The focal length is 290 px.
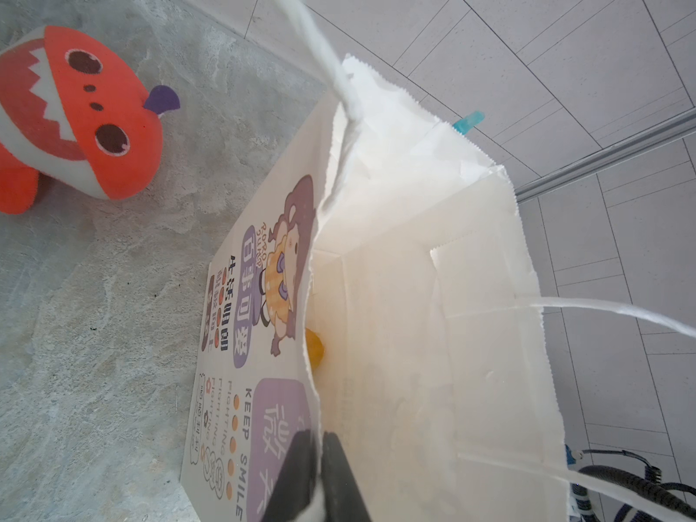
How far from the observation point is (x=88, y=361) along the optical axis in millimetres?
233

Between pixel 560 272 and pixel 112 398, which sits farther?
pixel 560 272

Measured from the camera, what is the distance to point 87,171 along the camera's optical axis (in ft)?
0.706

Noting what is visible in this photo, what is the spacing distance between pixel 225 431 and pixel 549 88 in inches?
29.75

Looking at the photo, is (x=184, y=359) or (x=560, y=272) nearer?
(x=184, y=359)

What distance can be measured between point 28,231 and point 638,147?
107.8cm

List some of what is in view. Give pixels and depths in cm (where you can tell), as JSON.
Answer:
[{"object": "paper bag", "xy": [406, 271]}, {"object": "shark toy", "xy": [44, 113], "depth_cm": 19.2}]

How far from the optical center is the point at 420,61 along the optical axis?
56.1 cm

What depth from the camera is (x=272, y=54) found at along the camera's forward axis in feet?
1.530

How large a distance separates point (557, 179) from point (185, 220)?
91.2 centimetres

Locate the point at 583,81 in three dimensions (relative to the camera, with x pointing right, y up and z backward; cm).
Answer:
(42.9, 30.7, -60.7)

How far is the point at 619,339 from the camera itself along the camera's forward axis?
718 mm

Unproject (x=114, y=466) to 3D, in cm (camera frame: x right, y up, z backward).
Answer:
(-20.6, -16.9, -22.7)

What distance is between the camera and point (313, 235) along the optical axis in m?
0.100

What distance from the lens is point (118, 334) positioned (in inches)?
9.92

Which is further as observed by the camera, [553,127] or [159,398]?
[553,127]

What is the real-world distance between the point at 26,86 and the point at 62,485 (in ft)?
0.950

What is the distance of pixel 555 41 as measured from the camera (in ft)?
1.774
